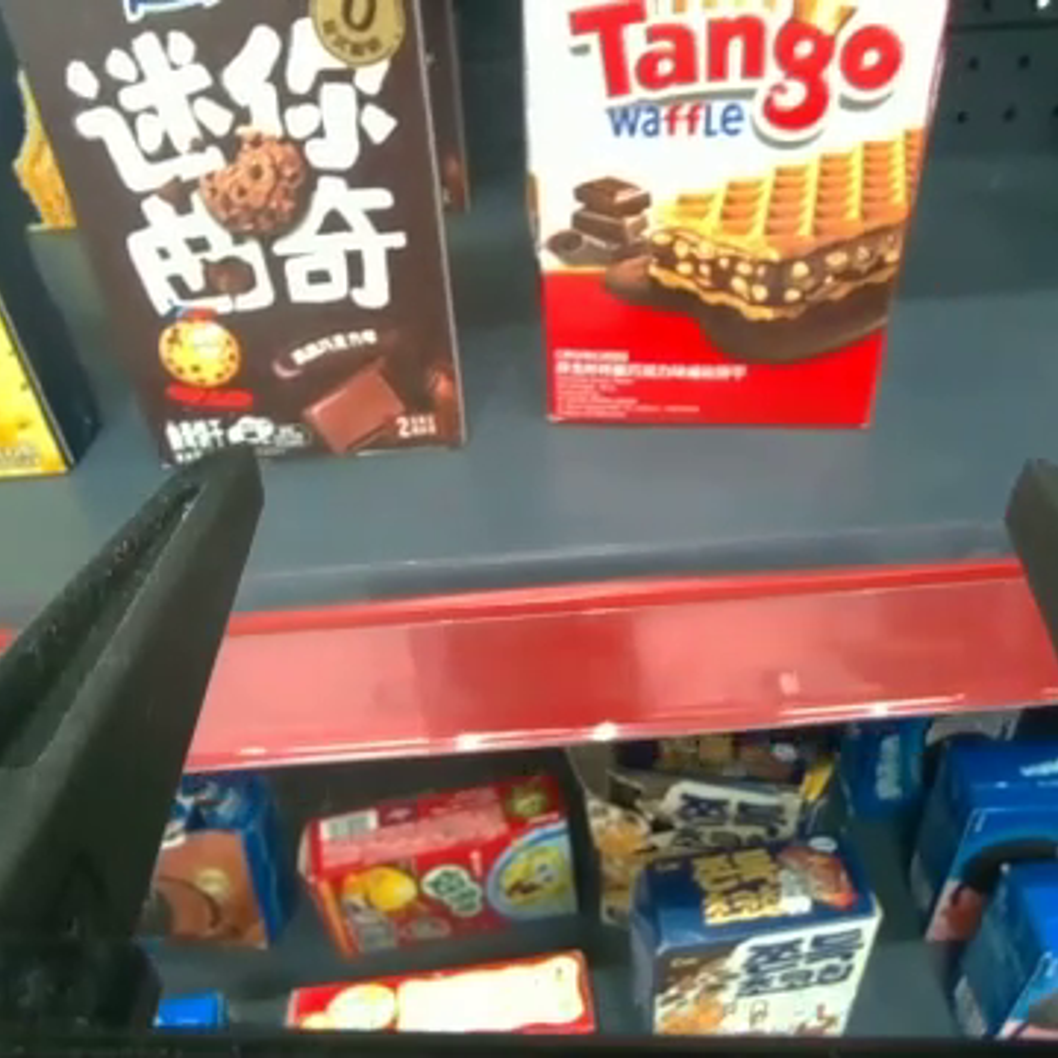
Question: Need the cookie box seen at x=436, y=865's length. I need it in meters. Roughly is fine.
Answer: About 0.16m.

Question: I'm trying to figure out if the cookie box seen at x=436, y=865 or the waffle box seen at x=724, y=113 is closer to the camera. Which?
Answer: The waffle box.

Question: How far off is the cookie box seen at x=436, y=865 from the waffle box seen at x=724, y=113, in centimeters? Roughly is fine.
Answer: About 47cm.

